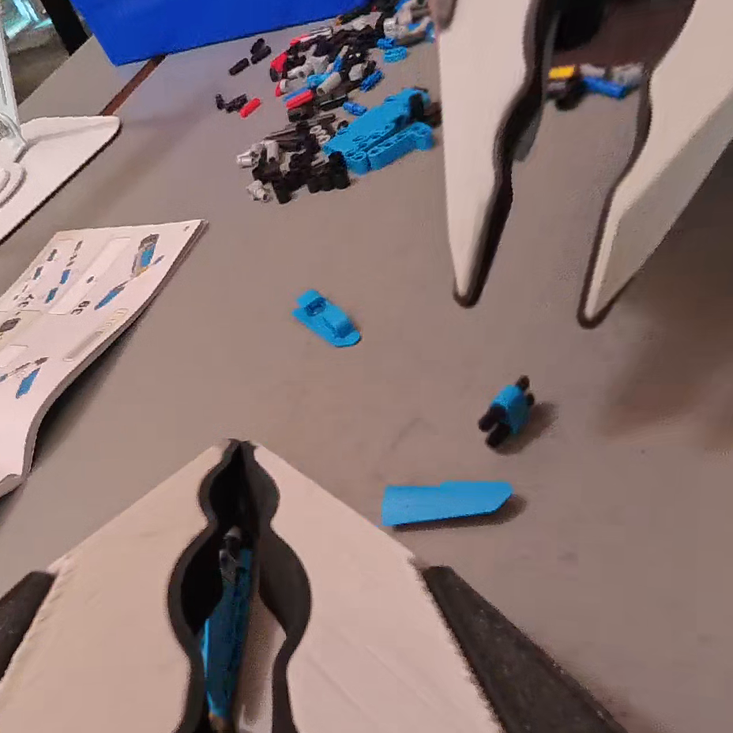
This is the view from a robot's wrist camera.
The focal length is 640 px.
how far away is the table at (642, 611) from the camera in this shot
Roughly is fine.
0.17 metres
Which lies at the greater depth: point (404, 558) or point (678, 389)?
point (678, 389)
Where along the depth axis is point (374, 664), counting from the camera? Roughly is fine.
0.07 metres
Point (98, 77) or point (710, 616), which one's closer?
point (710, 616)
